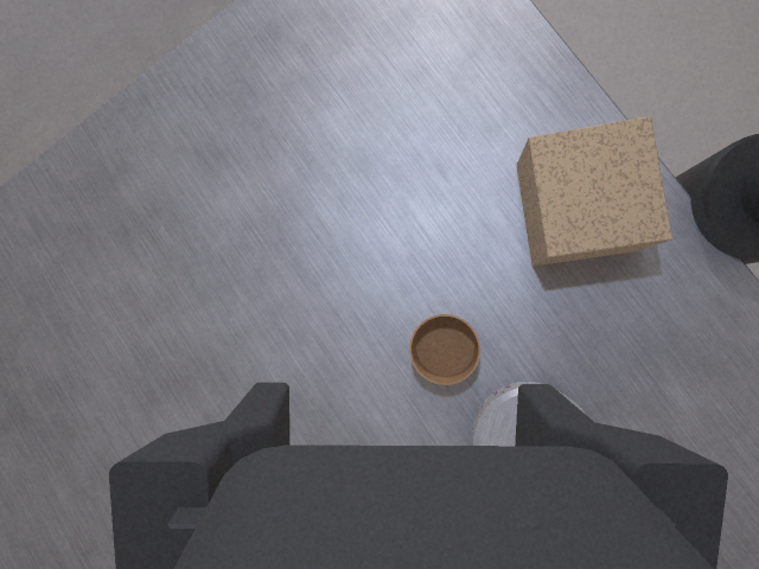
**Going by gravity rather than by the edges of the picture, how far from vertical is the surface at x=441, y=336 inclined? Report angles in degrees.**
90 degrees

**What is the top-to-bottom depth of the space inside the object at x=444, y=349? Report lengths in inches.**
1.2 inches

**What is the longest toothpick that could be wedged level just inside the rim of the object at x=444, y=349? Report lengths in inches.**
1.9 inches

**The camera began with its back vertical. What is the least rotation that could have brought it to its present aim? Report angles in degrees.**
82 degrees

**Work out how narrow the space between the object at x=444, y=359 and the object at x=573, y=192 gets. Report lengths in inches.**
2.6 inches

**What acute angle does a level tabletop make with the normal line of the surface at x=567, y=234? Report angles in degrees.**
90 degrees

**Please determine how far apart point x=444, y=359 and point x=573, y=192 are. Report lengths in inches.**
6.1 inches

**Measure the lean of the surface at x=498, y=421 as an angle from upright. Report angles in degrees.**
90 degrees

